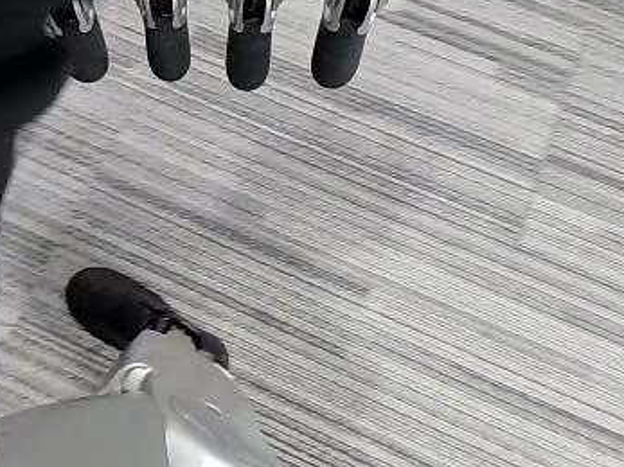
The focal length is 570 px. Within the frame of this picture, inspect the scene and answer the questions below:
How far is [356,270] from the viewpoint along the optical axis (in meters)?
0.624

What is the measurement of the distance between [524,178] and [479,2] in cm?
22.6

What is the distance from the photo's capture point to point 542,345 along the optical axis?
644 mm

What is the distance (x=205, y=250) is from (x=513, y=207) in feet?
1.118

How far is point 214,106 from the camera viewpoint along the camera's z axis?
0.628 m

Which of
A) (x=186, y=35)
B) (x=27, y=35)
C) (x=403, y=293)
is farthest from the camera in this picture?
(x=403, y=293)

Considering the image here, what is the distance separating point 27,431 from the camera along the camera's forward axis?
0.601 feet

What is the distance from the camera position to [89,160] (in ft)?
1.913

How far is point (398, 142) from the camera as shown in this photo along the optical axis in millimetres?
667

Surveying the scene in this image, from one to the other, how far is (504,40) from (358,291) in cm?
35.9

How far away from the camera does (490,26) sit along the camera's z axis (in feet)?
2.383

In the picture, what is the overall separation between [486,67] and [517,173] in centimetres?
13.3

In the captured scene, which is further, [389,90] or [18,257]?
[389,90]

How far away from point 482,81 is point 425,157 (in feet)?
0.399

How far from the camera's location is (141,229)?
0.578 meters

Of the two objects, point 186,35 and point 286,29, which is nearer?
point 186,35

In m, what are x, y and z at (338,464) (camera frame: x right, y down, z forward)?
(0.023, 0.222, 0.576)

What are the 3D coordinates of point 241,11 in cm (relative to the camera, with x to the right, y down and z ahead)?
(-2.0, -6.5, 16.1)

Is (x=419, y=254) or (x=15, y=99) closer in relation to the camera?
(x=15, y=99)

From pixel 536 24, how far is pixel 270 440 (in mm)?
576

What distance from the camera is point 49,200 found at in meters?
0.564

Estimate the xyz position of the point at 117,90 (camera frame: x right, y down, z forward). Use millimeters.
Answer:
(-217, -162, 609)

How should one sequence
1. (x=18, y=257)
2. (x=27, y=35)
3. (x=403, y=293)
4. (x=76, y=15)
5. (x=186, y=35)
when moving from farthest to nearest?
(x=403, y=293), (x=18, y=257), (x=186, y=35), (x=76, y=15), (x=27, y=35)
